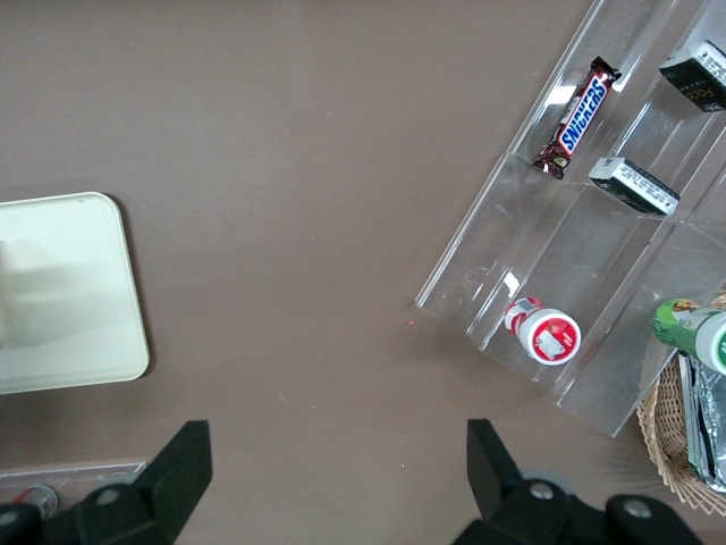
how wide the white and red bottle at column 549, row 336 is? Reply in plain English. Probably around 4.8 cm.
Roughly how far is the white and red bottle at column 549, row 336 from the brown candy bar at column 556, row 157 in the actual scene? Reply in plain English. Straight line: 22.3 cm.
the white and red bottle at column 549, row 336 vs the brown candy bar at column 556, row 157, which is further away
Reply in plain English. The brown candy bar, I'd say.
